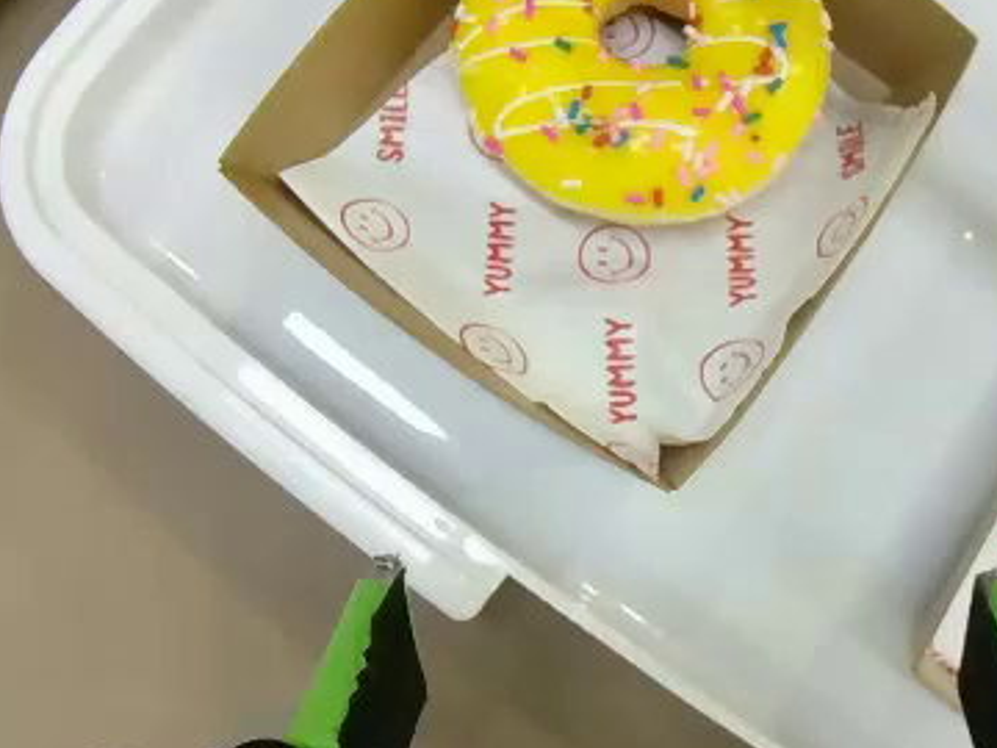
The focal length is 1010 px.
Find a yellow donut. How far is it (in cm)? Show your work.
Position in the image: (621, 139)
Opposite edges: (452, 45), (829, 45)
Size in pixels = 829 − 452 = 377 px
Actual size ≈ 9.1 cm
Depth = focal length × actual size ÷ size in pixels = 1010 × 9.1 ÷ 377 = 24.4 cm
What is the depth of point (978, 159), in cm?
26.1
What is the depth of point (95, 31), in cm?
22.8
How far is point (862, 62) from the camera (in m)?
0.256
